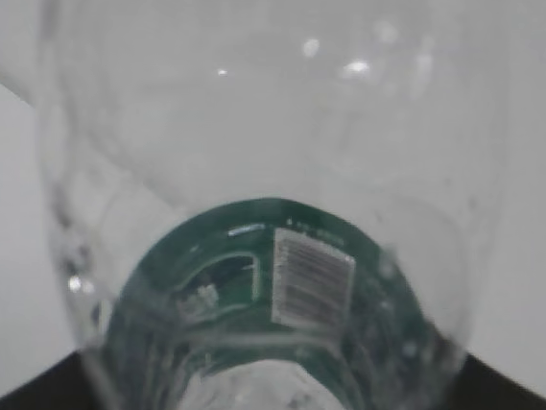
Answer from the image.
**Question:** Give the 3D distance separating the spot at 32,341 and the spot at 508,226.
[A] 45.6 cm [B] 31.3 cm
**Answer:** B

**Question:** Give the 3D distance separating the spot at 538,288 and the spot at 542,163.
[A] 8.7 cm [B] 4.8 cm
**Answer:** A

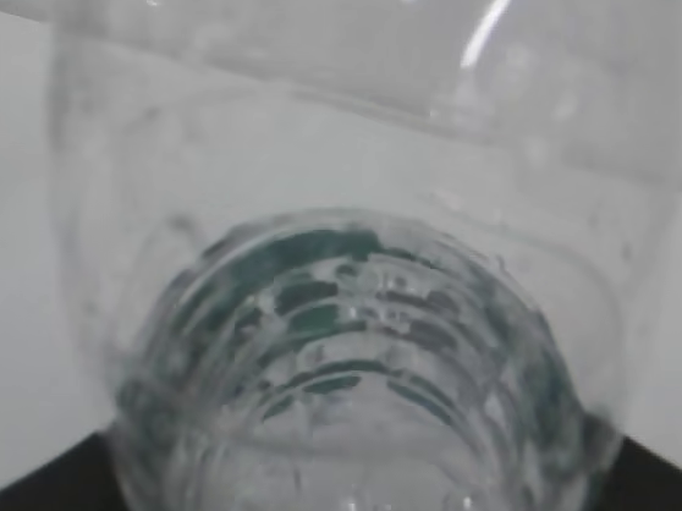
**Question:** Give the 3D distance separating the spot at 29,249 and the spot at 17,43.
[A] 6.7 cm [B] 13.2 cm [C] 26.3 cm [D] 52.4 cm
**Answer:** C

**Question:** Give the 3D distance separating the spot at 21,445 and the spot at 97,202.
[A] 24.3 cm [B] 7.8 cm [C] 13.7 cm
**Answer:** C

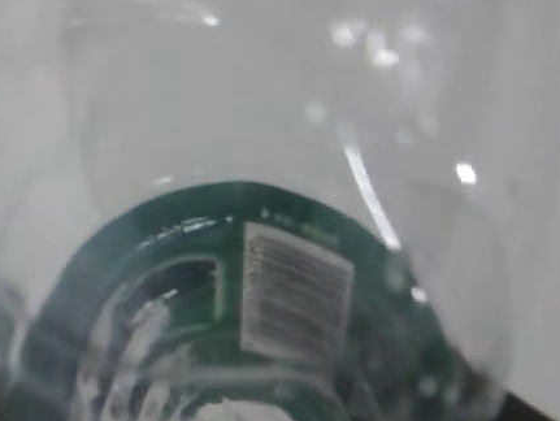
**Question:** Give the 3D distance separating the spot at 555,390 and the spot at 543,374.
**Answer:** 0.9 cm.

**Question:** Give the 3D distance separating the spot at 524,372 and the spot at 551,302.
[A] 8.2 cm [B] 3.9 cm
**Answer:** B

